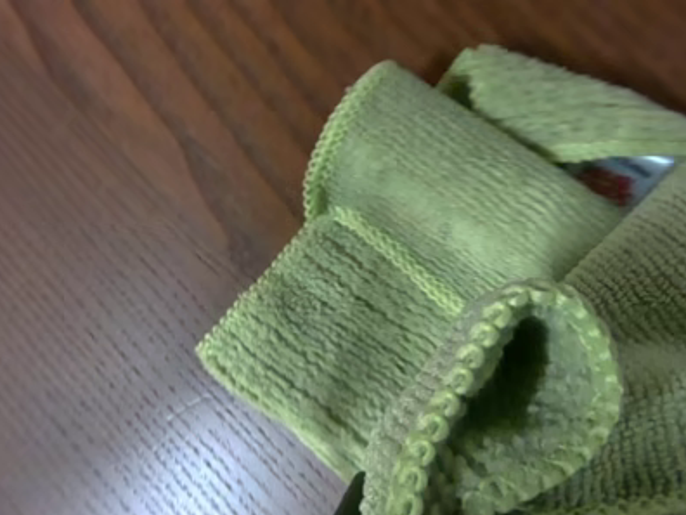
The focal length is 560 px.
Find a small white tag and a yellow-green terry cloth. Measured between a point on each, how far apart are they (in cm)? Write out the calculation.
Small white tag: pixel (622, 179), depth ~ 14.0 cm
Yellow-green terry cloth: pixel (601, 375), depth ~ 8.6 cm
Offset in the image plane ~ 5.0 cm
Depth offset = 14.0 - 8.6 = 5.4 cm
Distance = sqrt(offset in the image plane**2 + depth offset**2) = sqrt(5.0**2 + 5.4**2) = 7.4 cm
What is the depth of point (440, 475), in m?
0.08
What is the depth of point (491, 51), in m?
0.14
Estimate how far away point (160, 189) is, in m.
0.17
